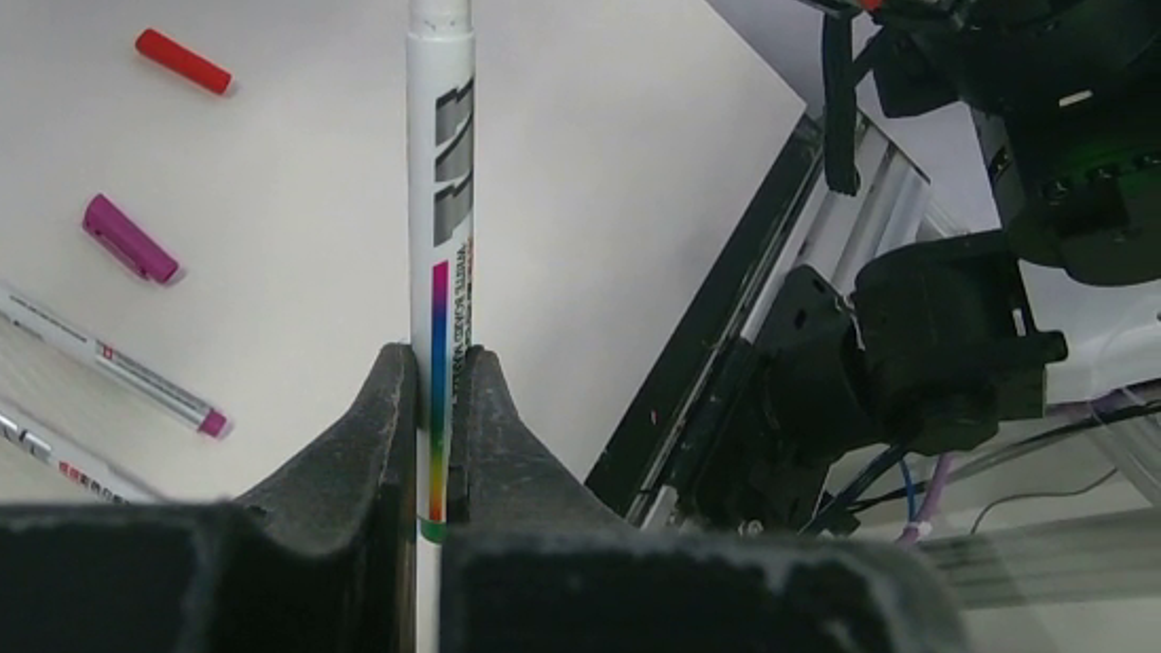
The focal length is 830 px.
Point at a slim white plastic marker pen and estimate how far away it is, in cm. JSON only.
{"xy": [438, 77], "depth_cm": 11.3}
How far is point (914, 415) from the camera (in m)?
0.37
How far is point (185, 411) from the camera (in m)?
0.31
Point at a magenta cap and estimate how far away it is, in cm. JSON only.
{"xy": [130, 239], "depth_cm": 32.4}
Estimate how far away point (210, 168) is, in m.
0.36
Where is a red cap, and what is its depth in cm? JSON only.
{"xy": [185, 64], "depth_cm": 36.9}
